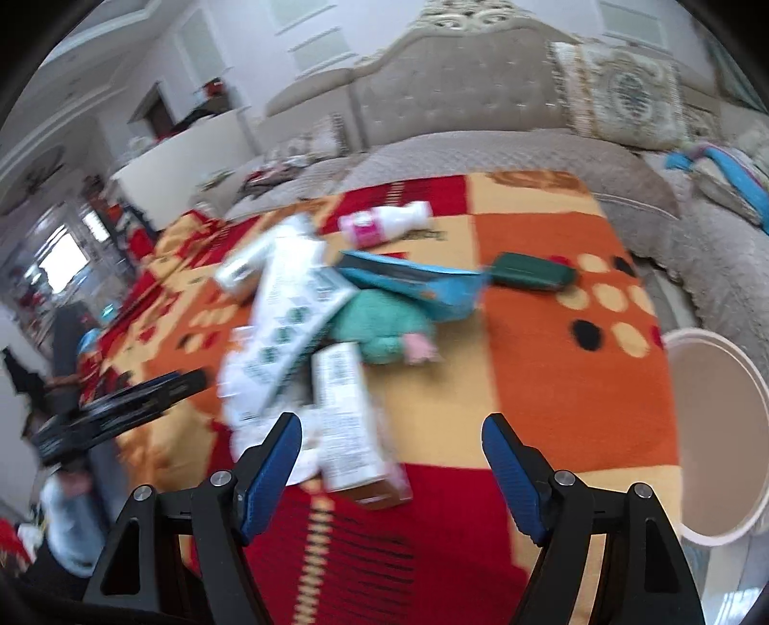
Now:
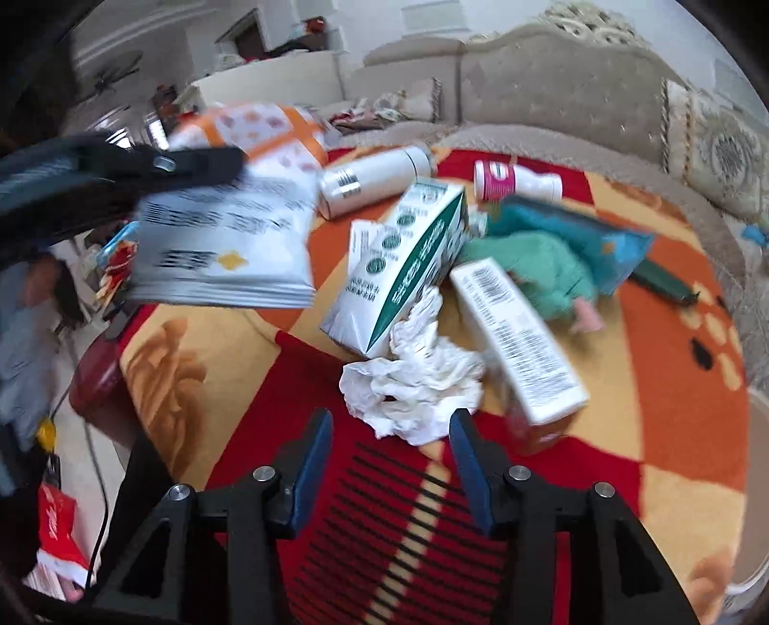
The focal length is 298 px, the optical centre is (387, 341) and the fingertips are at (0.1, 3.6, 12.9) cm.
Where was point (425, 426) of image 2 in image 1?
[299, 469]
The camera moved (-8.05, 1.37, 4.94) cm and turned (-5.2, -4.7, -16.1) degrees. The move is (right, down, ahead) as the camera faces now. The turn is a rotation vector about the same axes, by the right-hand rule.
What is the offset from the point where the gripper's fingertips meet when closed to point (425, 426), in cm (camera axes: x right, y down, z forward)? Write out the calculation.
Same point in image 1: (299, 469)
Lens distortion: too large to triangulate
Depth by eye ≈ 14.3 cm
Right of the camera = (x − centre x) × depth ÷ focal length = (425 − 387) × 14.3 ÷ 298 = 1.8 cm
Down from the camera = (y − centre y) × depth ÷ focal length = (426 − 341) × 14.3 ÷ 298 = 4.1 cm
From the fingertips = (right, down, depth) − fingertips = (1.8, 4.1, 14.3) − (0.1, 3.6, 12.9) = (1.7, 0.5, 1.4) cm
Would closing now pinch that exact spot? maybe
